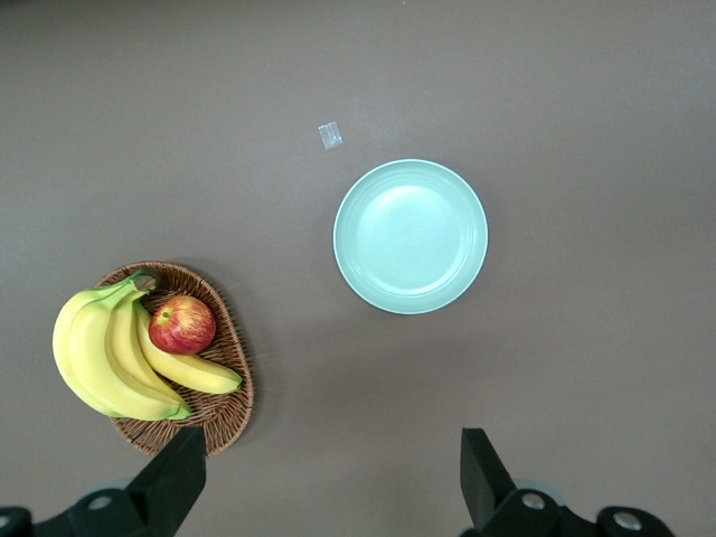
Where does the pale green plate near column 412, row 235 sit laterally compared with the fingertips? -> 7.6 cm right
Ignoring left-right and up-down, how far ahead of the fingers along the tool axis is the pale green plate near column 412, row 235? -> about 41.8 cm
